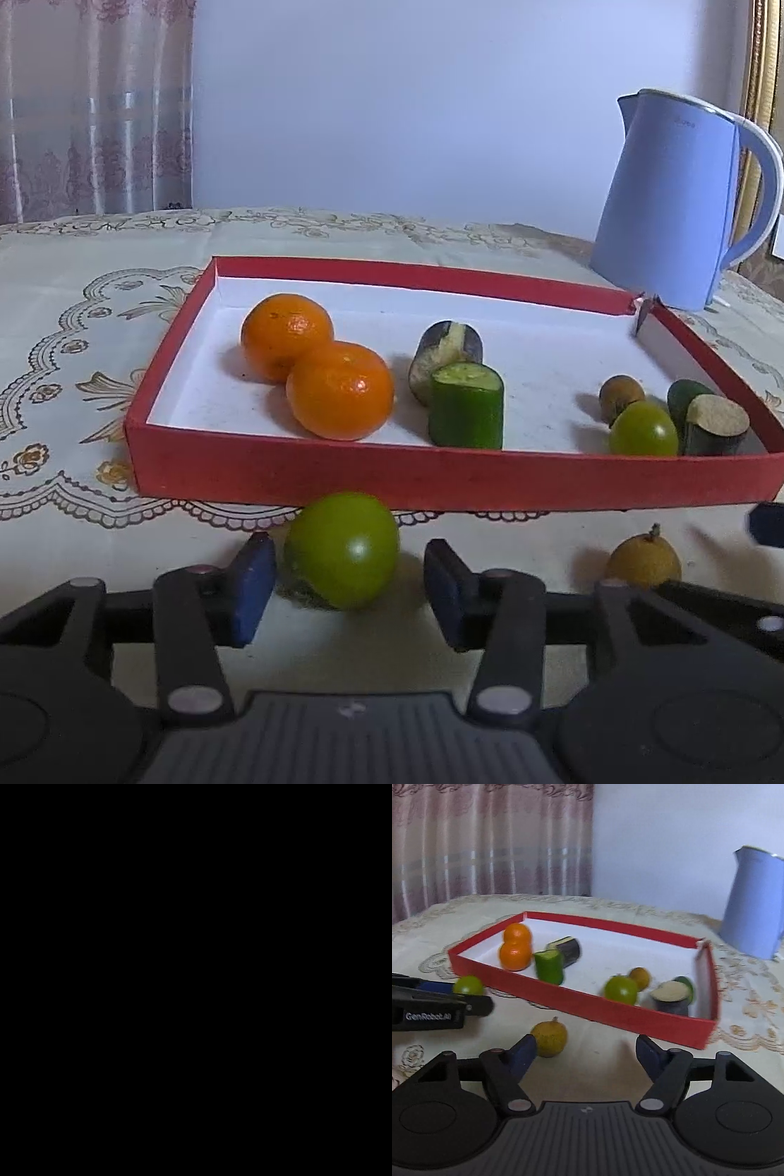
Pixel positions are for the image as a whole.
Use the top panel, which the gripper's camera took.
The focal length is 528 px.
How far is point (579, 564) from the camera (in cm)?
18.0
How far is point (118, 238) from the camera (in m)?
0.467
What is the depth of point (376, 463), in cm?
17.9
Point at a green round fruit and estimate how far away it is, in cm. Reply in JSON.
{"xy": [341, 560], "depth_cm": 13.9}
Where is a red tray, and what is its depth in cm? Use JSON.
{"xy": [436, 479], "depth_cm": 18.5}
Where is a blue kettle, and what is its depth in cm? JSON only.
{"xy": [675, 208], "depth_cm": 43.8}
